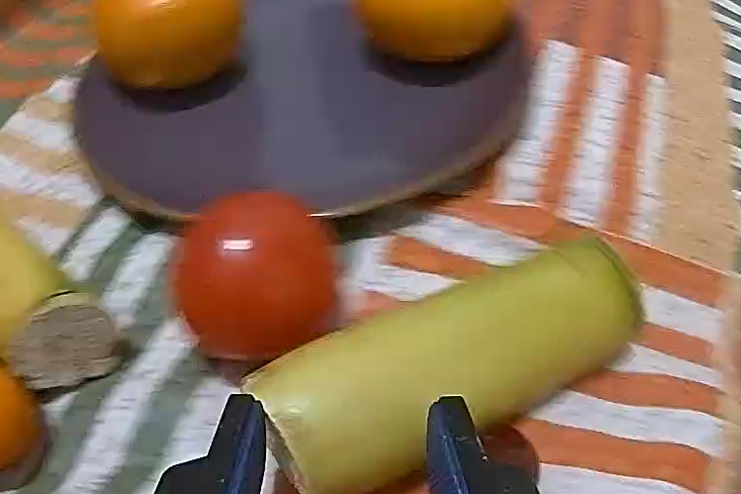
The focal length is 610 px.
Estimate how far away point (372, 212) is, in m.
0.20
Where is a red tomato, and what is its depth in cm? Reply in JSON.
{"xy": [256, 261], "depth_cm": 15.1}
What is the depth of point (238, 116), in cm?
24.3
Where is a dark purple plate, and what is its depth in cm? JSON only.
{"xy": [333, 123], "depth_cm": 23.4}
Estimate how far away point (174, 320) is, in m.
0.18
